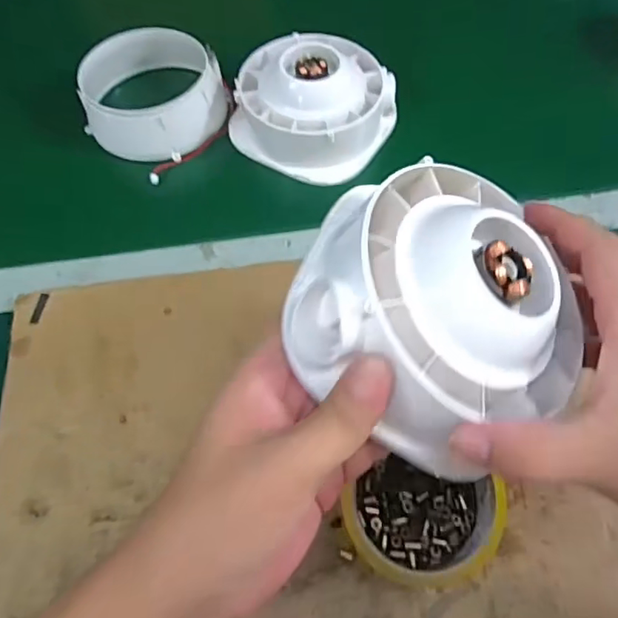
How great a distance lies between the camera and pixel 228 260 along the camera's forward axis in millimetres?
466

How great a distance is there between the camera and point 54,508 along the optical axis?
0.373 m

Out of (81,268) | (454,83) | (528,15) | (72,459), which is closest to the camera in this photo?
(72,459)

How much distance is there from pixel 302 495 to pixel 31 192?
2.170ft

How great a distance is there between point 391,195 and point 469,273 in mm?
53

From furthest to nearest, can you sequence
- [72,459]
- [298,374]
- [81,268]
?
[81,268], [72,459], [298,374]

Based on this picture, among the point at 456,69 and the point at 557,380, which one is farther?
the point at 456,69

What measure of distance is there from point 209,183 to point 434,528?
0.368 metres

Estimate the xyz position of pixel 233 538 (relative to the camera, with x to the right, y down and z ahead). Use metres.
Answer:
(-0.026, 0.081, 0.213)

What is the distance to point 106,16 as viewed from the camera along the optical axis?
72.3cm

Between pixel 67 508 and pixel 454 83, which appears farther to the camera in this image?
pixel 454 83

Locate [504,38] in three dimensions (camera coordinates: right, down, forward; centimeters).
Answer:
(29.8, -41.2, 81.2)

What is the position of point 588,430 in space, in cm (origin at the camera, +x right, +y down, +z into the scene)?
(10.9, 4.7, 21.6)

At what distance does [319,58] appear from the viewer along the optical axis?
479mm

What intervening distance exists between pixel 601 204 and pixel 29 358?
0.467m

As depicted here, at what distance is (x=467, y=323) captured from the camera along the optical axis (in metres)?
0.226

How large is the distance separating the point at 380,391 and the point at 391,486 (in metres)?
0.162

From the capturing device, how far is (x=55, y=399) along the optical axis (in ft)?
1.328

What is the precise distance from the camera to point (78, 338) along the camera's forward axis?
0.424m

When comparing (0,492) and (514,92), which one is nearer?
(0,492)

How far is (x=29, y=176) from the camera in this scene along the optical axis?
2.401 feet

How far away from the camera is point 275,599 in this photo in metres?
0.344

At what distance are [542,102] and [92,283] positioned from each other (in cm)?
73.7
